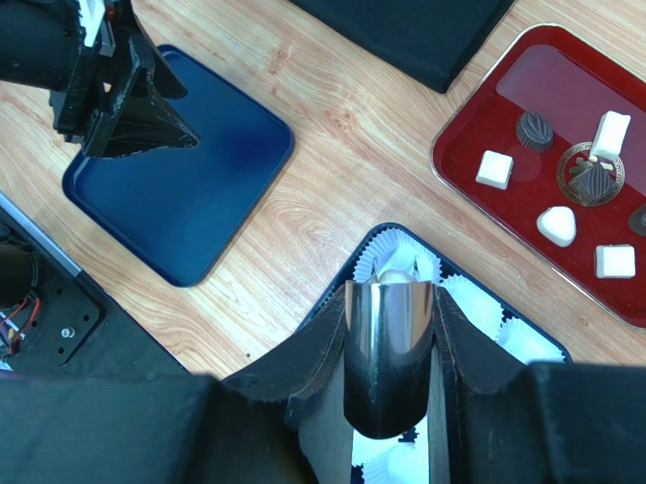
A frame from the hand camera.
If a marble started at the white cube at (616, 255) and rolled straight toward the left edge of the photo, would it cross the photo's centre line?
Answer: Yes
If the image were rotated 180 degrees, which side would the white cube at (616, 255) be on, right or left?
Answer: Left
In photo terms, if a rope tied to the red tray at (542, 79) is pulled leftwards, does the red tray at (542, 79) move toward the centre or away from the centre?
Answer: Toward the centre
